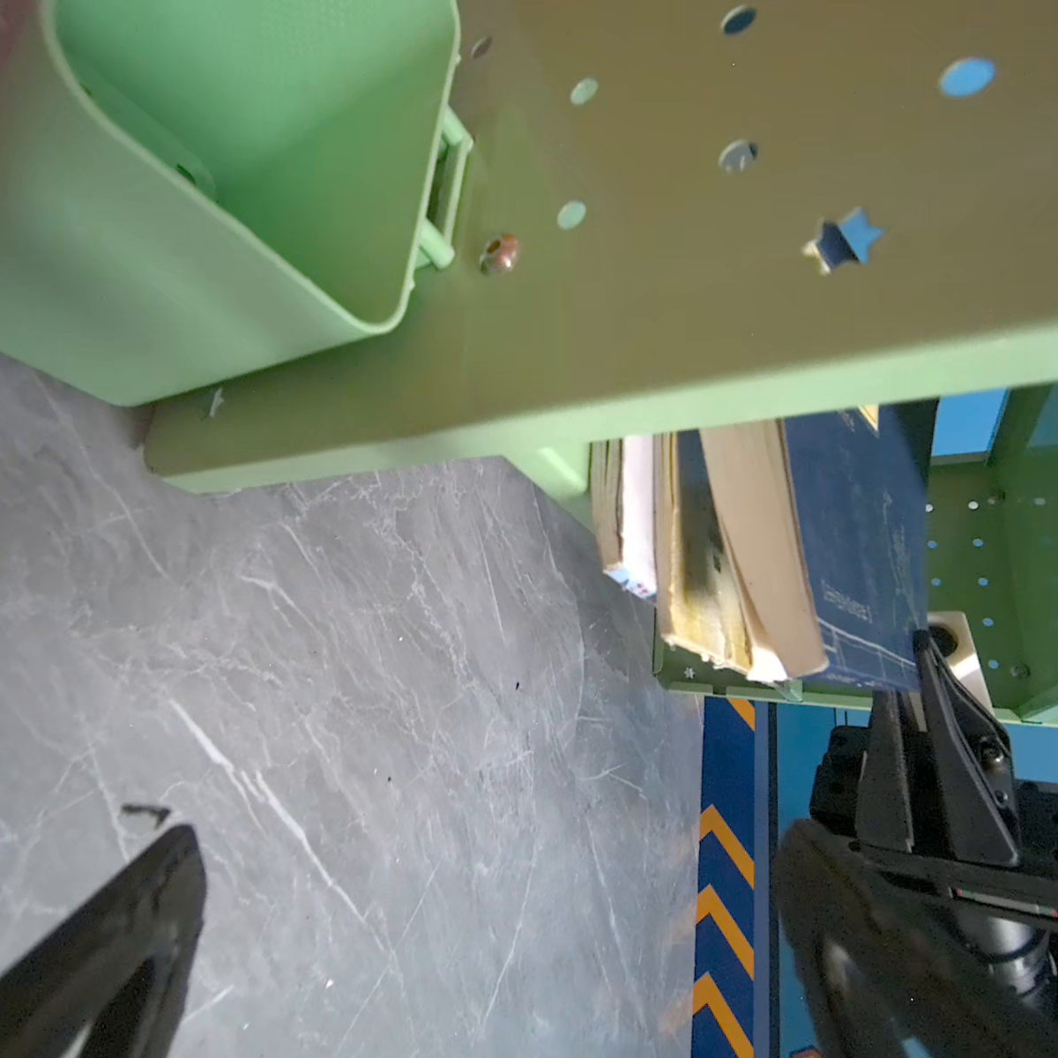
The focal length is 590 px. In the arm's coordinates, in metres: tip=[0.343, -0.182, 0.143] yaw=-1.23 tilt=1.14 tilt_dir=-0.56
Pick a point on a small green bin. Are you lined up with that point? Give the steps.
Small green bin: pixel (195, 214)
Spot straight below the gripper: (84, 754)
Gap right in the image ≈ -0.040 m (as if seen from straight overhead; perspective puts the point's pixel right of the landing spot)
Gap up in the image ≈ 0.091 m
Image right, in the arm's axes = (cos(yaw), sin(yaw)) = (cos(-1.23), sin(-1.23)) = (0.334, -0.942)
Image up, in the arm's axes = (-sin(yaw), cos(yaw)) = (0.942, 0.334)
Move = gap right · image right + gap up · image up = -0.040 · (0.334, -0.942) + 0.091 · (0.942, 0.334) = (0.072, 0.068) m
Target = tip + move = (0.343, -0.182) + (0.072, 0.068) = (0.415, -0.114) m
Length of the move = √(0.072² + 0.068²) = 0.099 m
Lined up (within 0.02 m)? 0.099 ≥ 0.02, so no
